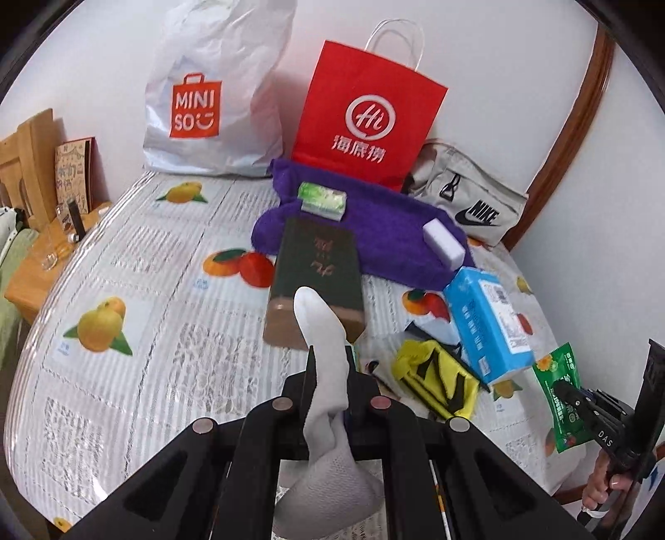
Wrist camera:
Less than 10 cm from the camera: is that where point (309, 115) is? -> nope
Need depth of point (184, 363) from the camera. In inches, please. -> approx. 7.4 in
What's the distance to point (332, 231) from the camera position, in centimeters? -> approx. 26.3 cm
